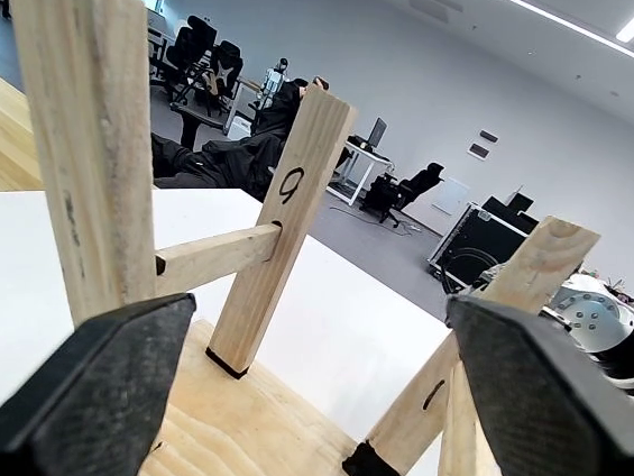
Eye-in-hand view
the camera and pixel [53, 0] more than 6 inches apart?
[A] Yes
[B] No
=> [B] No
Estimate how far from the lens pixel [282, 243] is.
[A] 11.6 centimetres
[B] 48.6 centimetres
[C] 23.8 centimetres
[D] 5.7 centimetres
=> [C] 23.8 centimetres
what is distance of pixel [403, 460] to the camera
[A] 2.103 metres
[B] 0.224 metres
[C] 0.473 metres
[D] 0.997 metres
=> [B] 0.224 metres
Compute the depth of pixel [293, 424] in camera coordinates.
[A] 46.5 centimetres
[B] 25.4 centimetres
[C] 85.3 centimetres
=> [B] 25.4 centimetres
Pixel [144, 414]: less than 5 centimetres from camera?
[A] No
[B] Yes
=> [A] No
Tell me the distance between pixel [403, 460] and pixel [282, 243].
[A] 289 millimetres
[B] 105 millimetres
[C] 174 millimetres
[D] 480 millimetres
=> [C] 174 millimetres
